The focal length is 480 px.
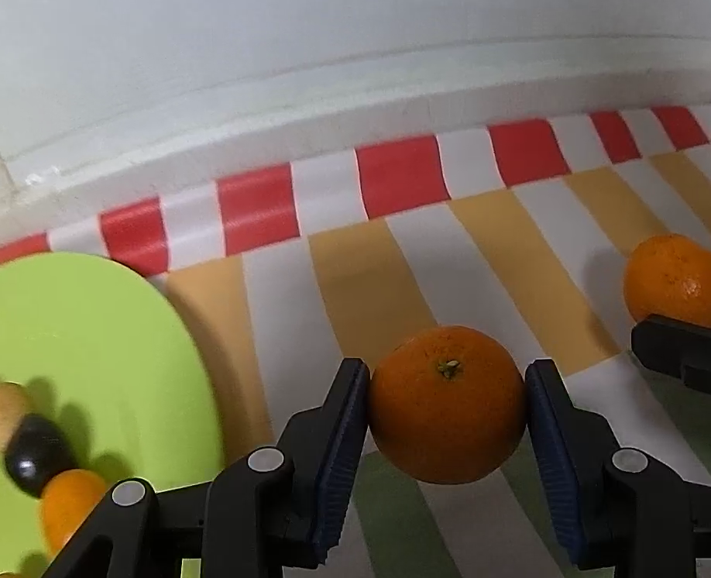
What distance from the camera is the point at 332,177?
0.230m

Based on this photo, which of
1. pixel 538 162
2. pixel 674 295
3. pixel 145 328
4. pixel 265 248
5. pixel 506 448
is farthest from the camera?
pixel 538 162

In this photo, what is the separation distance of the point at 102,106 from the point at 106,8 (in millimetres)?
47

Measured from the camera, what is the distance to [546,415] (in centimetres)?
8.8

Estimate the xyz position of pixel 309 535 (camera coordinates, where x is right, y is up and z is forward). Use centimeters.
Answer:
(-0.9, -4.0, 7.0)

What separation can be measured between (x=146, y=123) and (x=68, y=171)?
49 millimetres

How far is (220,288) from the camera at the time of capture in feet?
0.679

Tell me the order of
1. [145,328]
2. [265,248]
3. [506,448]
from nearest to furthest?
1. [506,448]
2. [145,328]
3. [265,248]

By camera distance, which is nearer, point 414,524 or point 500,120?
point 414,524

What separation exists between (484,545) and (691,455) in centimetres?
8.3

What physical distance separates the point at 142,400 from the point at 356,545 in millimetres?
88

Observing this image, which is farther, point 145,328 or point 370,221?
point 370,221

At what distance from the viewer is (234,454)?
157mm

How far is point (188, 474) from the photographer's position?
13.6 cm

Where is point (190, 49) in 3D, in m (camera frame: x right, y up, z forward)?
(-0.079, 0.104, 0.187)

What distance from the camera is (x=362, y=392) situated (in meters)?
0.111

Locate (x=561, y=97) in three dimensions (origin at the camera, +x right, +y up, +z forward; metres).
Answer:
(0.119, 0.113, 0.245)

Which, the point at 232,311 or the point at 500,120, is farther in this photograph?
the point at 500,120

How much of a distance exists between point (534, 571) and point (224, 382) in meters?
0.127

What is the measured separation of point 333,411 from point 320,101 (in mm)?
170

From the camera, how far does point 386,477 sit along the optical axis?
0.148 meters

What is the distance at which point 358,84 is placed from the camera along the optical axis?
222mm

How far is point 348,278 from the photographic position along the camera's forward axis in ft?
0.671
